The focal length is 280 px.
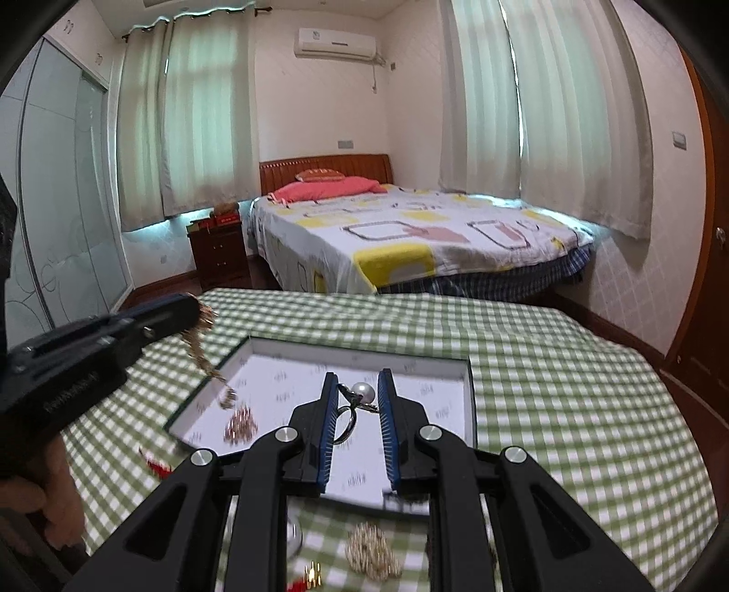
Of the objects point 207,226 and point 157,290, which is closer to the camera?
point 207,226

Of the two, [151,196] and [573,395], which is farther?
[151,196]

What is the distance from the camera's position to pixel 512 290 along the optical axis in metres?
0.913

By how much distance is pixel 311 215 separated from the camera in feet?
4.121

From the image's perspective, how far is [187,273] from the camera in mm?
2271

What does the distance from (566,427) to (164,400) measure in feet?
1.801

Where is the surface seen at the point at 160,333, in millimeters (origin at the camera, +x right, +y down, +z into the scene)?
(-90, 10, 106)

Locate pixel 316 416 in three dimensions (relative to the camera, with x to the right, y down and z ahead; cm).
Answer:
(-1.3, 3.3, 8.4)

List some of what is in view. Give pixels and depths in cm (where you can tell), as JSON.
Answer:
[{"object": "green checked tablecloth", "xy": [570, 410], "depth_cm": 26.9}, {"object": "chain", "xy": [200, 359]}, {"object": "pearl ring", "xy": [360, 399]}, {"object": "red tassel charm", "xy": [155, 467], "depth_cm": 21.4}]

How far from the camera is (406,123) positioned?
225.8cm

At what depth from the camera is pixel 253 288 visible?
1.987 metres

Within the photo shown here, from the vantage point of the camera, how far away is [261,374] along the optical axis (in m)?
0.384

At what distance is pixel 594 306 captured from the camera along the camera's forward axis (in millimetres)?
1209

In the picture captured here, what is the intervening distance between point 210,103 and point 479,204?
2.342 m

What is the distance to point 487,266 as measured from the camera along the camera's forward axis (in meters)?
0.797

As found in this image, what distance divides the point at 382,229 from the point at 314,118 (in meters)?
2.191

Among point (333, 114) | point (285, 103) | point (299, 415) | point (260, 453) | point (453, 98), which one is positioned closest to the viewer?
point (260, 453)

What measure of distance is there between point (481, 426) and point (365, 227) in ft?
2.494
